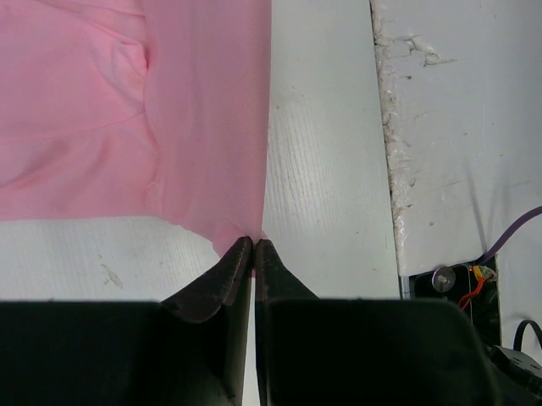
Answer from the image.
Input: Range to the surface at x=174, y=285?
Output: roughly 12.7 inches
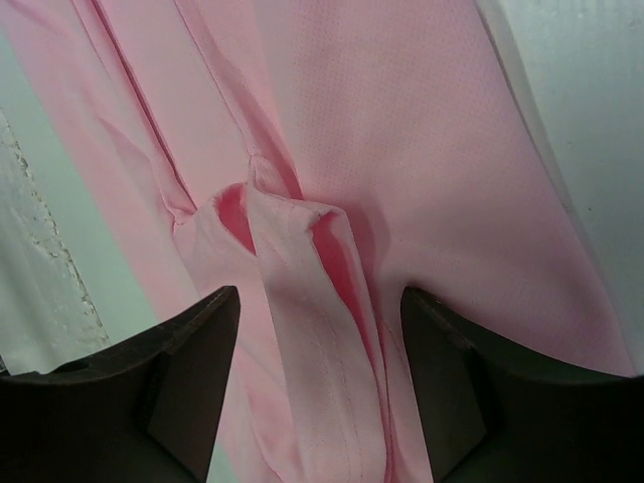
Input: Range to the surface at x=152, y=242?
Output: roughly 9.6 inches
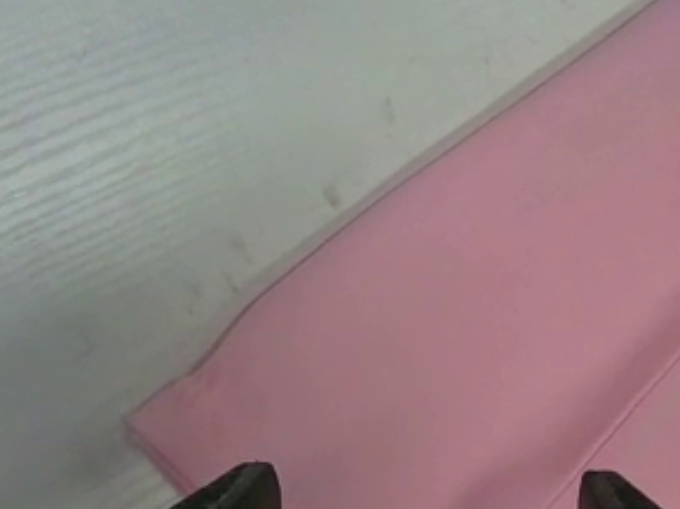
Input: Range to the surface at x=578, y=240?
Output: roughly 11.4 inches
